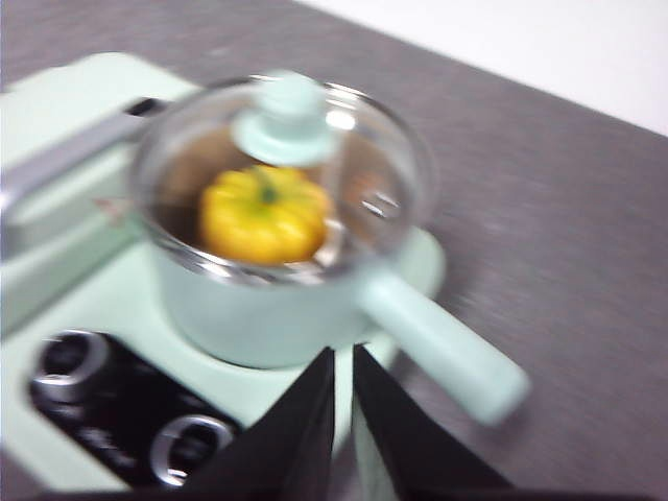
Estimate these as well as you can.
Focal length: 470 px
Need the camera-distance difference: the point at (508, 86) minus the point at (199, 473). Answer in a sentence.
Answer:
The point at (508, 86) is more remote from the camera than the point at (199, 473) by 553mm.
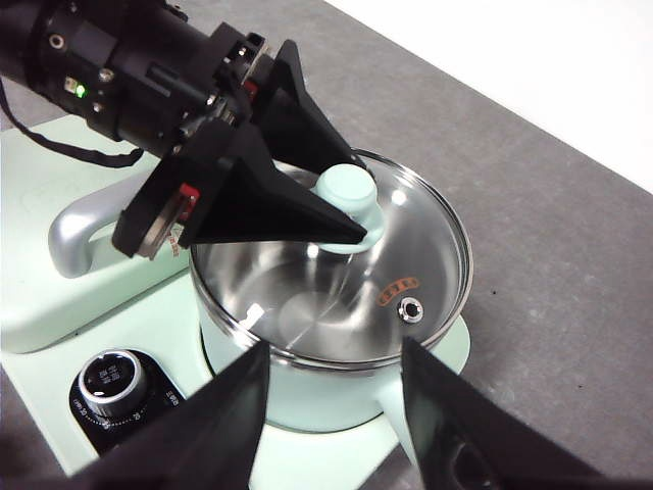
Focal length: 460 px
Need the camera-distance difference: the small steamer at (327, 393) minus the point at (204, 114). Answer in a sentence.
Answer:
The small steamer at (327, 393) is more remote from the camera than the point at (204, 114) by 46mm.
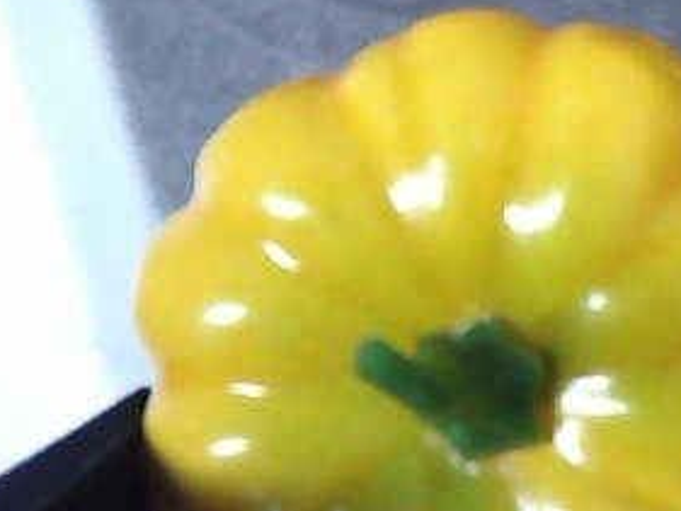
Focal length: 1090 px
Need the camera-distance difference: the point at (415, 18) minus the point at (643, 190). Answer in a sentence.
Answer:
The point at (415, 18) is more remote from the camera than the point at (643, 190) by 88mm.
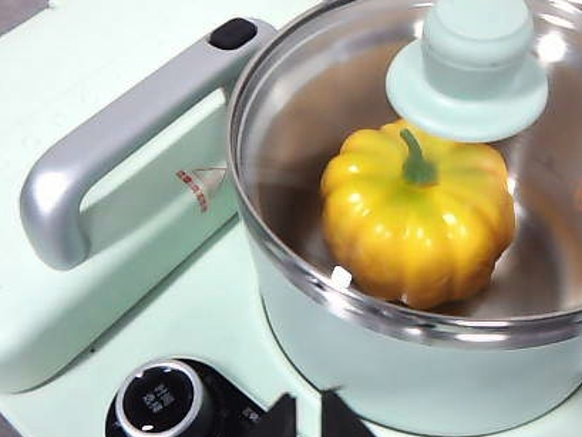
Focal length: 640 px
Need the camera-distance difference: the glossy ribbed pumpkin at (417, 228) minus the point at (503, 345). Answer in a sentence.
Answer:
The glossy ribbed pumpkin at (417, 228) is more remote from the camera than the point at (503, 345) by 68mm.
